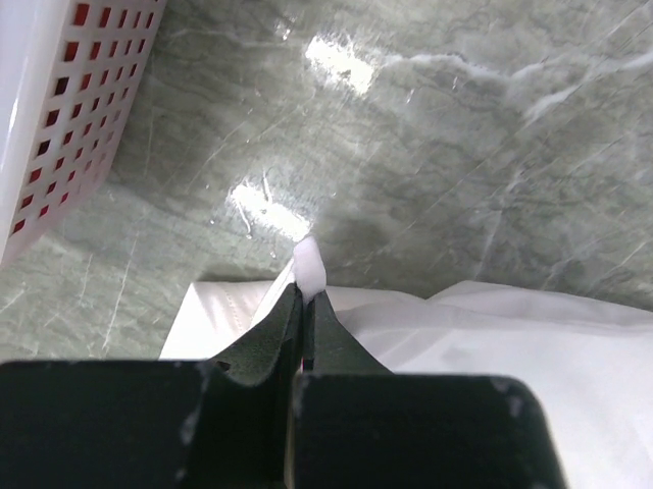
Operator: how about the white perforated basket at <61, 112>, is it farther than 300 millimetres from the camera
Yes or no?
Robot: no
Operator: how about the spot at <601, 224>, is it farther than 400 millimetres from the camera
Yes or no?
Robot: no
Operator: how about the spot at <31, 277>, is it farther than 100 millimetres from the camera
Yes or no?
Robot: yes
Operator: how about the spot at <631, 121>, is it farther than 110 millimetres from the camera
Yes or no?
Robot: yes
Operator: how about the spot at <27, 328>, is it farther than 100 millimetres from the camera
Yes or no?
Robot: yes
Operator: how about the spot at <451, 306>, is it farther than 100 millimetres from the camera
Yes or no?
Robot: yes
